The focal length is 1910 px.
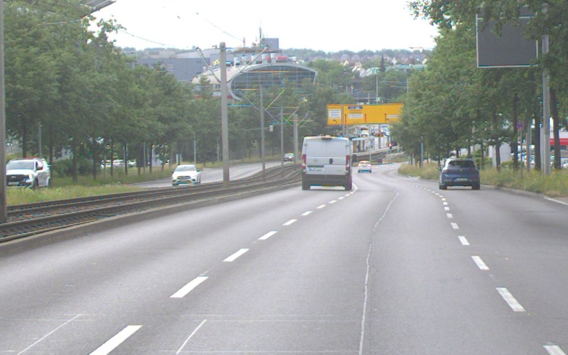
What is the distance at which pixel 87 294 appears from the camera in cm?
1880

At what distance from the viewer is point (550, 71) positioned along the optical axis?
78.7 m

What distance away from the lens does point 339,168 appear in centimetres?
7877

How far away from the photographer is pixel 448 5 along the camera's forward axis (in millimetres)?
65051

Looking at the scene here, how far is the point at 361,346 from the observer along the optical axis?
1422cm

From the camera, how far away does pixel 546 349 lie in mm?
14166

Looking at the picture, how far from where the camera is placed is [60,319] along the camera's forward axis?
16188 mm

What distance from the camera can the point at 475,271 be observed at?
22678mm

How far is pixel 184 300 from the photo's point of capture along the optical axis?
18.2 meters
